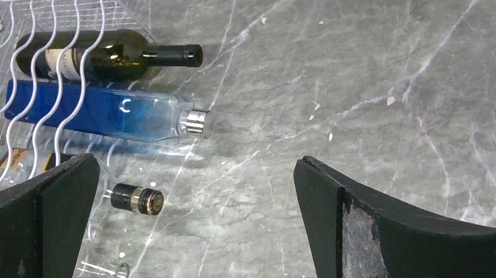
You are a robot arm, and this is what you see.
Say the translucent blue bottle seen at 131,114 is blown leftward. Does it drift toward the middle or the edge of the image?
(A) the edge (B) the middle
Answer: (A) the edge
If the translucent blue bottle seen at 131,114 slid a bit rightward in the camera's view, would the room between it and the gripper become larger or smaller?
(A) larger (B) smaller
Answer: (B) smaller
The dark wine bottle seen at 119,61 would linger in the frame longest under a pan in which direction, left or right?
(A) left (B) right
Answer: (A) left
